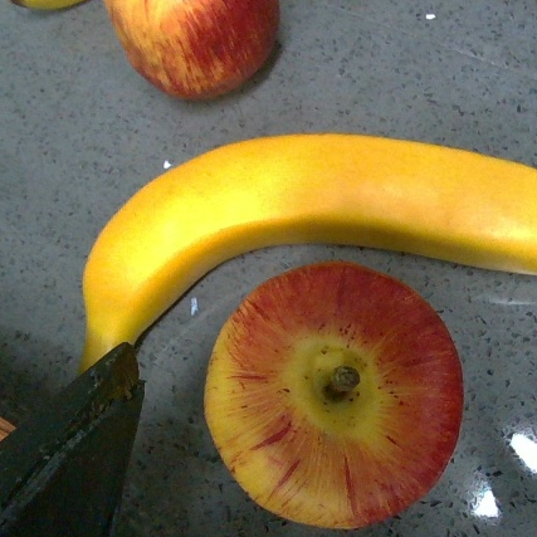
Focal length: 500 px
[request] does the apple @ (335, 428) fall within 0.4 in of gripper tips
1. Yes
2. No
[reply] 2. No
